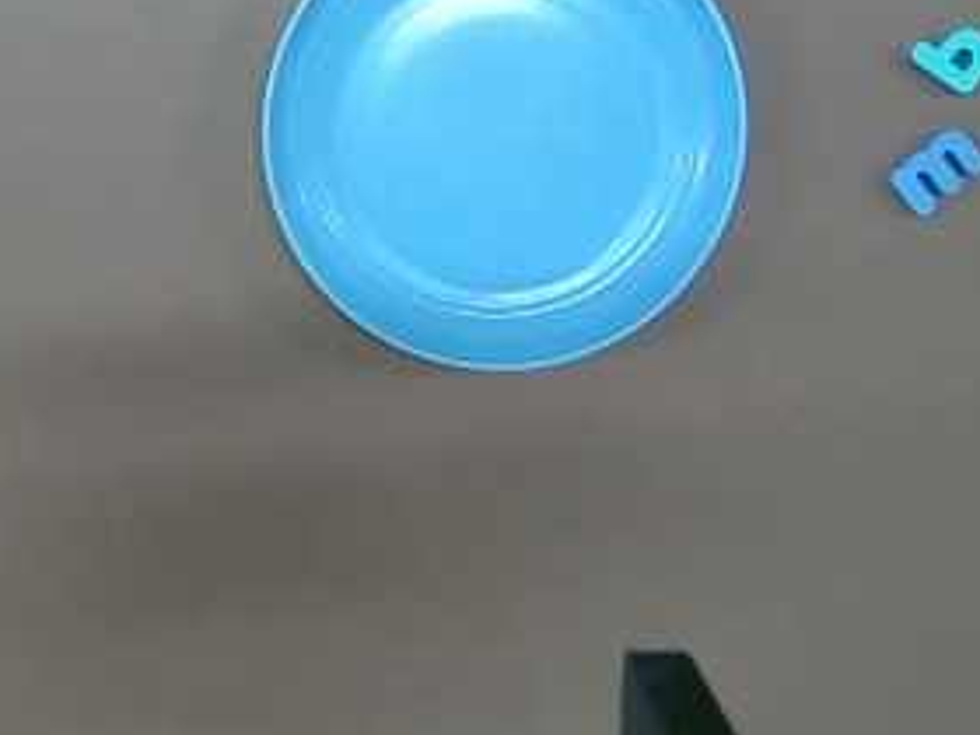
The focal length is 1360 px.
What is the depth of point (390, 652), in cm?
60.1
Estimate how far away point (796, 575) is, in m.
0.599
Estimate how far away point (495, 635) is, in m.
0.600
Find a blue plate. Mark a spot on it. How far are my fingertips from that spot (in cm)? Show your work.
Where the fingertips would meet: at (226, 682), depth ≈ 16.4 cm
Blue plate: at (505, 82), depth ≈ 56.7 cm
Forward = object depth − fingertip depth = 56.7 − 16.4 = 40.3 cm
Right of the fingertips ≈ 9.1 cm
Down from the fingertips ≈ -9.9 cm
Total distance = √(forward² + right² + down²) = √(40.3² + 9.1² + (-9.9)²) = 42.5 cm
